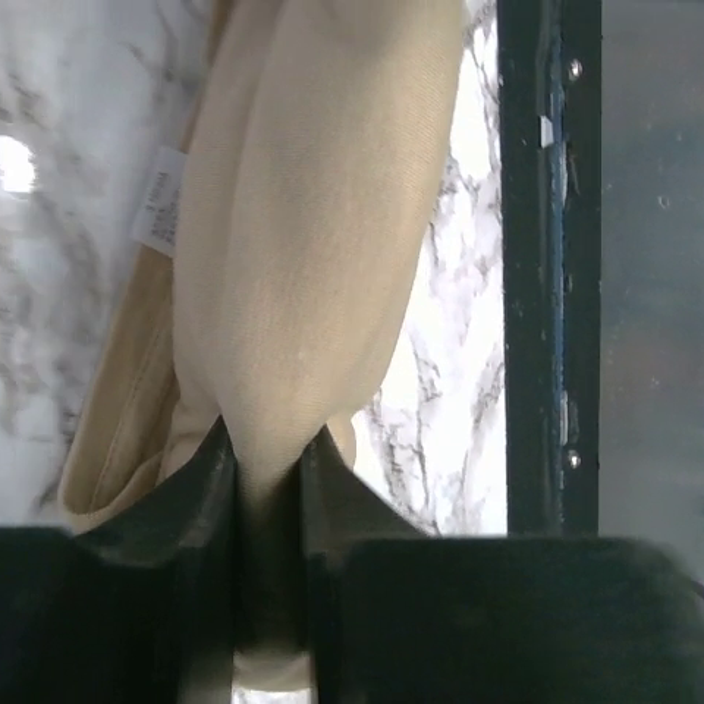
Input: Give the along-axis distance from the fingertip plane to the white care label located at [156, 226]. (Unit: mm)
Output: 55 millimetres
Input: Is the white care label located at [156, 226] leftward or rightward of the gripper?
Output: left
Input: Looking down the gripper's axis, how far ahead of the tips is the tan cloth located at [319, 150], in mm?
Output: 25 millimetres
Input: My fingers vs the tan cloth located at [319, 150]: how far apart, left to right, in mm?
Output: 10 millimetres to the right
